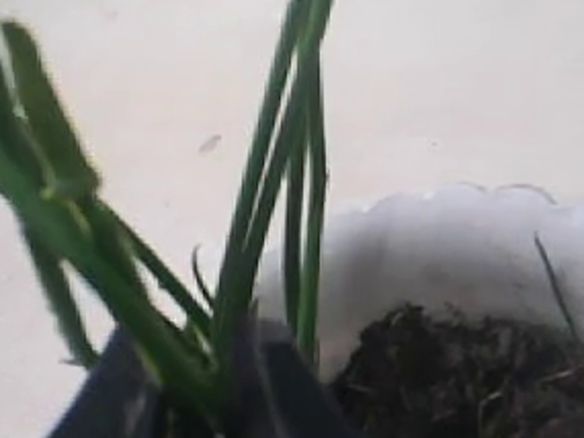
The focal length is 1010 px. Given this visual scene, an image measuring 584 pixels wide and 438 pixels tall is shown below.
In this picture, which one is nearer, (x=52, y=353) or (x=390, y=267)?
(x=390, y=267)

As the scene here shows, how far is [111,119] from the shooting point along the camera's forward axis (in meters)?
0.455

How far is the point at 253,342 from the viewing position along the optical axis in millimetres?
111

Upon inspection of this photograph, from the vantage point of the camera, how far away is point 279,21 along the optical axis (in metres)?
0.438

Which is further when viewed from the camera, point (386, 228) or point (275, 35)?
point (275, 35)

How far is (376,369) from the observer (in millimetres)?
211

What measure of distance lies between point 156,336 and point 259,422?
0.061 ft

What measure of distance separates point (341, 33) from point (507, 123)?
103 mm

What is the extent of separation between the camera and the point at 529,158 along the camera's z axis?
0.318m

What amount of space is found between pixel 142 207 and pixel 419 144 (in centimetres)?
11.7

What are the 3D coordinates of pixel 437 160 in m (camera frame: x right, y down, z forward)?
(0.048, -0.019, 0.337)

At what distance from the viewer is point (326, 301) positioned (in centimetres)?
21.8

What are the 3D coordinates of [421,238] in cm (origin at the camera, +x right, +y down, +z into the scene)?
(2.5, 0.4, 20.2)

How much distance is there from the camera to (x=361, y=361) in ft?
0.703

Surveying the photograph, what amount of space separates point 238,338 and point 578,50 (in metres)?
0.256

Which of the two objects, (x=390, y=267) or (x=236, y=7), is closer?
(x=390, y=267)

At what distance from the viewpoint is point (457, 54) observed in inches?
14.42

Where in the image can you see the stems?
(308,54)
